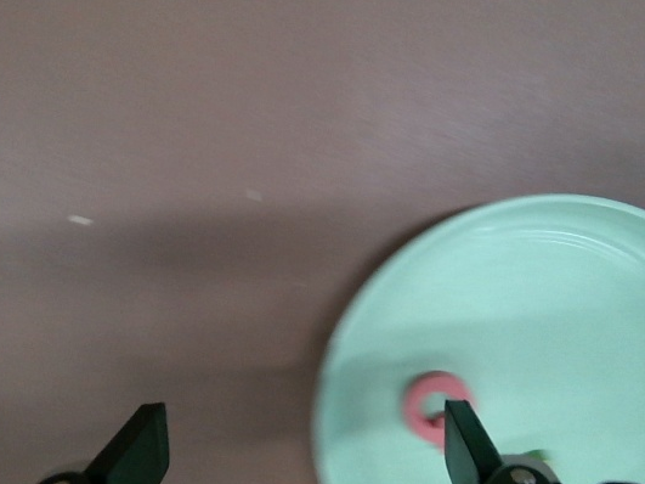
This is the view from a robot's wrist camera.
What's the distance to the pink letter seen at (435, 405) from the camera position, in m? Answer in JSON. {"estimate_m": 0.216}
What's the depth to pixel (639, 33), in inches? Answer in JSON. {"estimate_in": 7.8}
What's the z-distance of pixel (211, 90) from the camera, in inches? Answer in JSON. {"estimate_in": 8.2}
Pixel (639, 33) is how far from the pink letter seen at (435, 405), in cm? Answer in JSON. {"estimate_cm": 18.9}
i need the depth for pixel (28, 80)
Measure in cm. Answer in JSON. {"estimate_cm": 21.0}
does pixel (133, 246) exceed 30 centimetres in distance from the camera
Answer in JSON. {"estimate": false}
